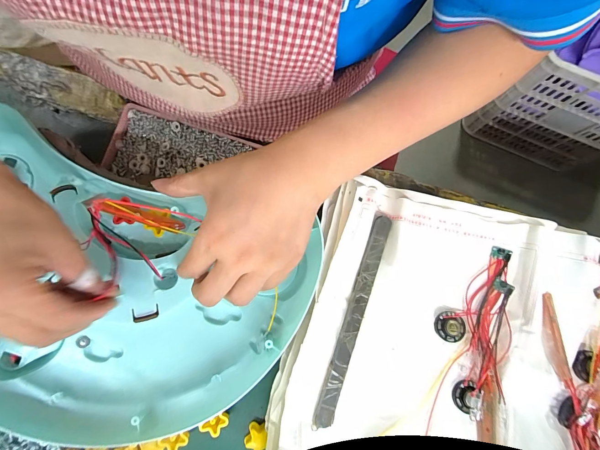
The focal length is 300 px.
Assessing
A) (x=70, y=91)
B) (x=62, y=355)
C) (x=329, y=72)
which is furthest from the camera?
(x=70, y=91)

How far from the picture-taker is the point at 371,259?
0.29 meters

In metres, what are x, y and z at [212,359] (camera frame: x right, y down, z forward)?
(-0.074, 0.114, 0.250)

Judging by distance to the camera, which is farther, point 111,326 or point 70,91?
point 70,91

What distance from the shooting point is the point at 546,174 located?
103.2cm

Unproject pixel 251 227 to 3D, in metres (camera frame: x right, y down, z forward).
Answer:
(-0.032, 0.002, 0.197)

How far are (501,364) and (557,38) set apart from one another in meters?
0.25

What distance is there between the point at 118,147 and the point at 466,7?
0.32m

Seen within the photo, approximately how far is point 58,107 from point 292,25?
320 millimetres

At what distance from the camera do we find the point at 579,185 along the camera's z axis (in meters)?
1.00

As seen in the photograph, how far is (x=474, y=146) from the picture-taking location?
3.401 feet

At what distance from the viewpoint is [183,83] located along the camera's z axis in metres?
0.21

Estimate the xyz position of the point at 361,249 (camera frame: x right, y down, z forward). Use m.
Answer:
(0.061, 0.025, 0.296)

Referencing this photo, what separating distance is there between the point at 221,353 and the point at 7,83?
0.38 meters

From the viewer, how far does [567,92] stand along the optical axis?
76.7 cm

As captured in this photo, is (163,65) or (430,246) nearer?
(163,65)

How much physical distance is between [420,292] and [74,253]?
290 millimetres

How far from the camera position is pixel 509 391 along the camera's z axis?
0.27 m

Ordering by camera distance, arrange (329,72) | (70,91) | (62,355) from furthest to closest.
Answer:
(70,91), (62,355), (329,72)

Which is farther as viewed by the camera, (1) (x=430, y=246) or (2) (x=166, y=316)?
(1) (x=430, y=246)

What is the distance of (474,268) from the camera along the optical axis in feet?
0.95

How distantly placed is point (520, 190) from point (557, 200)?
4.71 inches

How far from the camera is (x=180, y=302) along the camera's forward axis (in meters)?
0.26
